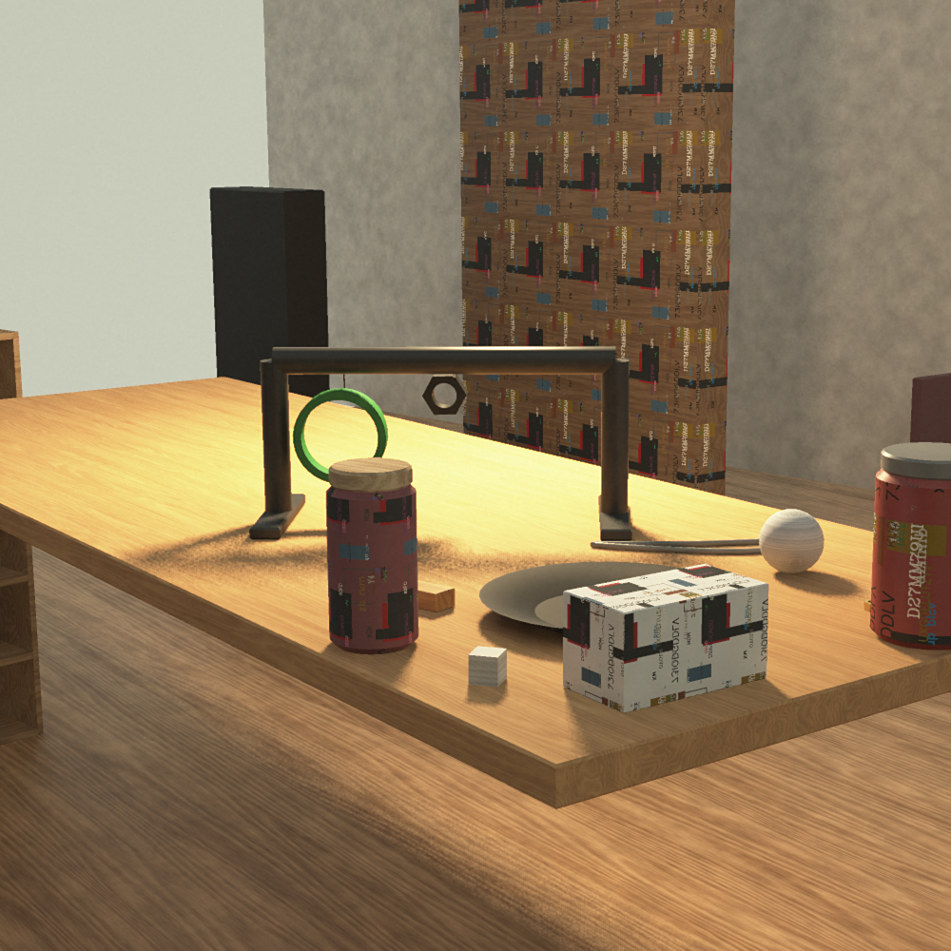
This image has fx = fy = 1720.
Of the two, the ball at column 791, row 541 and the box at column 664, row 636, which one is farther back?
I think the ball.
Of the two, pixel column 768, row 551 and the cube at column 487, row 666, which one is farther back?
I think pixel column 768, row 551.
Of the two, pixel column 123, row 724 and pixel column 924, row 596, which one is farther back?
I think pixel column 123, row 724.
Of the two, pixel column 48, row 607 and pixel column 729, row 583, which one is farther back?
I think pixel column 48, row 607.
